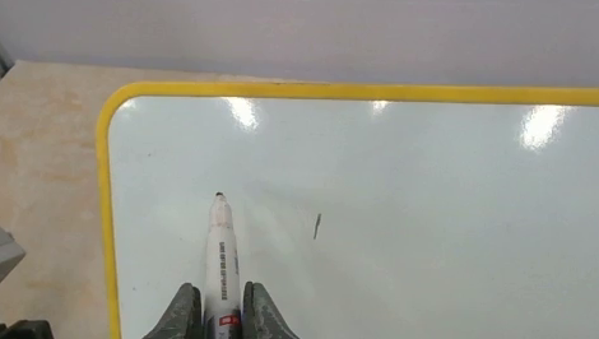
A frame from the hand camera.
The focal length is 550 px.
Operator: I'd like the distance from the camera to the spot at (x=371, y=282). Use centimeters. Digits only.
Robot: 23.1
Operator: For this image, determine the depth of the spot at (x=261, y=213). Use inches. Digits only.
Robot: 9.3
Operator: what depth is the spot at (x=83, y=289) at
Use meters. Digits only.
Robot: 0.466
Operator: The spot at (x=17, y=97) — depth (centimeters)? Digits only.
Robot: 67.9
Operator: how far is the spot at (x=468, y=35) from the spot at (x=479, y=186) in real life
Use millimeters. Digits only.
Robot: 373
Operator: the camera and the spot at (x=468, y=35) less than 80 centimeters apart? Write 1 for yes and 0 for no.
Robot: 1
